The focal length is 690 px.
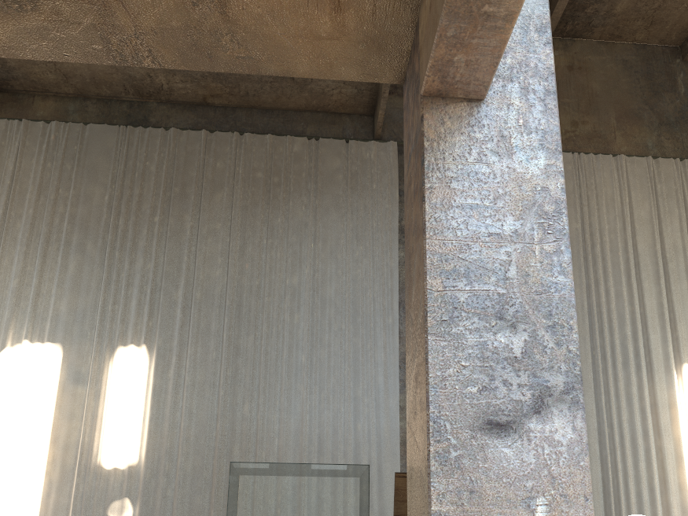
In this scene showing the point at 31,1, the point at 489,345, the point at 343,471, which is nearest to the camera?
the point at 489,345

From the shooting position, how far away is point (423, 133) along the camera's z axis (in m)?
3.56

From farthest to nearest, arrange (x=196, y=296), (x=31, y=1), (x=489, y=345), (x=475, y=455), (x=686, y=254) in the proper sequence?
(x=686, y=254), (x=196, y=296), (x=31, y=1), (x=489, y=345), (x=475, y=455)

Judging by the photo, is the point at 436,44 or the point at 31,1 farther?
the point at 31,1

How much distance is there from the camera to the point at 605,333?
480 inches

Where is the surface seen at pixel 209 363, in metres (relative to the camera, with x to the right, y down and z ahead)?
(-2.26, 1.77, 11.56)

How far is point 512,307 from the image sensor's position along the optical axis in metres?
3.20

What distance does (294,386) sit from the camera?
1152 centimetres

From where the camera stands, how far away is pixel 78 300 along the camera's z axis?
11876 millimetres

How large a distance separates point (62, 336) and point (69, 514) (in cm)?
292

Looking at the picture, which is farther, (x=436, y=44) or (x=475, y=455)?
(x=436, y=44)

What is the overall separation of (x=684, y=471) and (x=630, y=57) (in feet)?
28.4

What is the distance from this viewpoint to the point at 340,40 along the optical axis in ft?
13.4

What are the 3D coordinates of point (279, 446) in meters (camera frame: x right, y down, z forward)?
(-1.06, 3.07, 11.06)

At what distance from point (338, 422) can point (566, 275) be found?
27.7ft

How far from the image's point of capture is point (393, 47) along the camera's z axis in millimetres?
4118

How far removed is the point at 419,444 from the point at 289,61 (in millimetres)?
2399

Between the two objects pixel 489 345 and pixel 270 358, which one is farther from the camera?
pixel 270 358

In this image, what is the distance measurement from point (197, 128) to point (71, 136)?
2.27 meters

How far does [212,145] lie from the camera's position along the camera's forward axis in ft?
43.6

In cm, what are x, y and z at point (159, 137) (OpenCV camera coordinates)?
(-342, -221, 1327)

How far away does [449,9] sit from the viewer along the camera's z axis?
311 centimetres

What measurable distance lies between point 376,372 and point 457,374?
8.75m
